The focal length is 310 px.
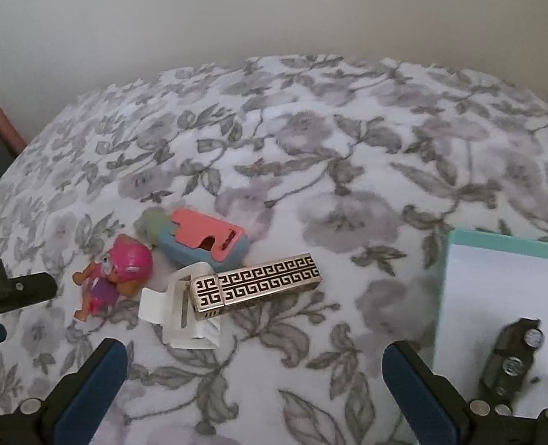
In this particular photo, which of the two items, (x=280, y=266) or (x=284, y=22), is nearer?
(x=280, y=266)

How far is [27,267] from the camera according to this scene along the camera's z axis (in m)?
0.288

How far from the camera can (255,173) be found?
0.897ft

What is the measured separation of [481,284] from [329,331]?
0.349ft

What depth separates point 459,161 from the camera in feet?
0.751

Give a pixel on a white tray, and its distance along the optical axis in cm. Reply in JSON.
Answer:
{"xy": [512, 279], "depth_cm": 15.9}

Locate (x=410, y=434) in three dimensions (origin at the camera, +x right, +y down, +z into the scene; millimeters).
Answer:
(78, 113, 127)

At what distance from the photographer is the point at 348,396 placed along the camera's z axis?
0.491 ft

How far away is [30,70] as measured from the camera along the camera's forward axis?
0.709m

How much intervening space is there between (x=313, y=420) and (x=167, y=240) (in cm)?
16.5

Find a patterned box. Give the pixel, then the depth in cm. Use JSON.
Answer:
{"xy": [259, 286], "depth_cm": 17.4}

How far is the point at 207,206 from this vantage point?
265 mm

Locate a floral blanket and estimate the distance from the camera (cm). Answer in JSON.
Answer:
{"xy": [247, 399], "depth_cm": 16.1}

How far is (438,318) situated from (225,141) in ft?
0.860

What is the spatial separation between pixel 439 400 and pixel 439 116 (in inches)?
11.27

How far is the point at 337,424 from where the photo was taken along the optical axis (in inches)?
5.54

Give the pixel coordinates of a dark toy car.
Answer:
(512,361)

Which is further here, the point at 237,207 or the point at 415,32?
the point at 415,32

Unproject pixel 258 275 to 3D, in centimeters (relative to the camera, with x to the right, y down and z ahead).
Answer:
(-0.9, 3.1, 17.9)

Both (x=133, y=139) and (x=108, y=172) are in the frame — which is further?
(x=133, y=139)

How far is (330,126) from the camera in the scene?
0.290 meters
